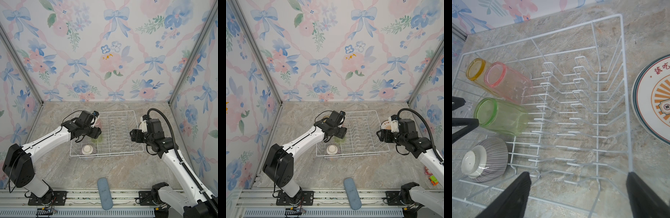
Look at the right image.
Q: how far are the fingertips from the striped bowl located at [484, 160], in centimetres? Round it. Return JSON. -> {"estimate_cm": 29}
